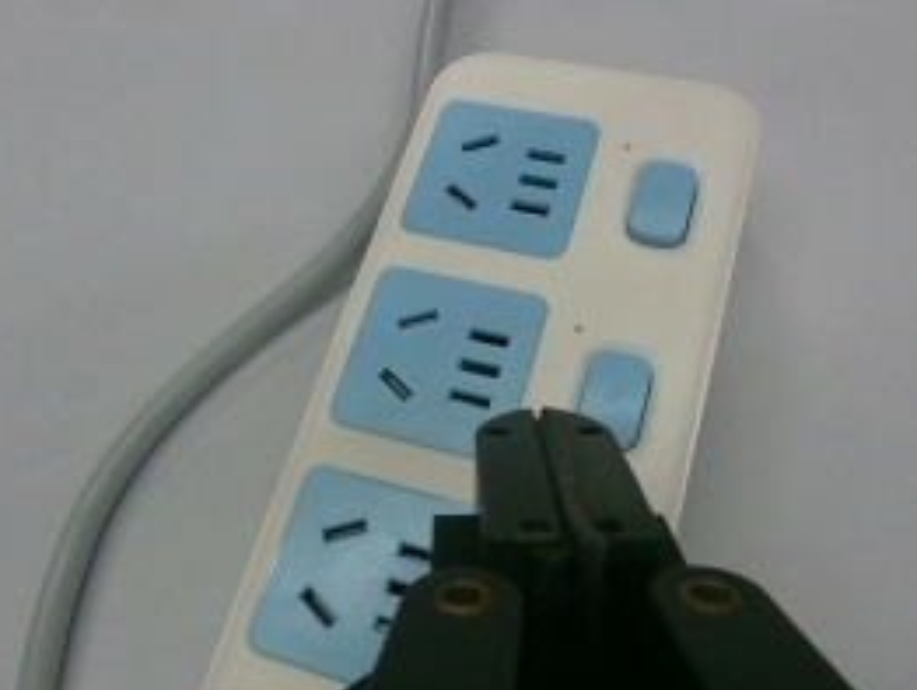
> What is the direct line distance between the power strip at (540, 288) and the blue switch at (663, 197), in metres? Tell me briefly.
The estimated distance from the blue switch at (663, 197) to the power strip at (540, 288) is 0.030m.
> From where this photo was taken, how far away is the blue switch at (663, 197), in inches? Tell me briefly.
From where the picture was taken, the blue switch at (663, 197) is about 5.8in away.
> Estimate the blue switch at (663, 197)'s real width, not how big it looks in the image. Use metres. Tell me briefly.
The blue switch at (663, 197) has a width of 0.011m.
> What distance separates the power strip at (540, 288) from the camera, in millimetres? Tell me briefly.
The depth of the power strip at (540, 288) is 145mm.
